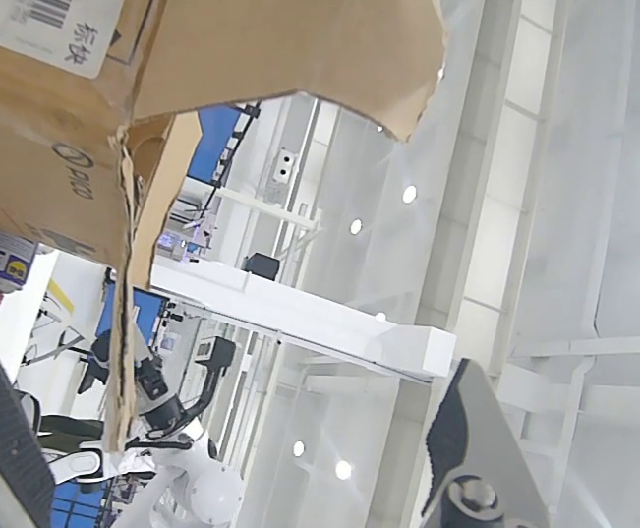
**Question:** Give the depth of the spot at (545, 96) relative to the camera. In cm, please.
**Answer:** 609.7 centimetres from the camera.

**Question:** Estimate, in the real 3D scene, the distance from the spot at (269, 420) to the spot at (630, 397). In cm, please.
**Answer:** Looks like 419.7 centimetres.

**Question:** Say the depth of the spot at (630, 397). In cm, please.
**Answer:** 437.3 centimetres, roughly.

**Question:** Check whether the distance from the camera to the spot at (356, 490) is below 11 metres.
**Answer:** yes

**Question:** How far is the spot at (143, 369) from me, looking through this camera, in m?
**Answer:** It's 0.516 metres away.

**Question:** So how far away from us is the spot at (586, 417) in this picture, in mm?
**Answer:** Depth: 4650 millimetres.

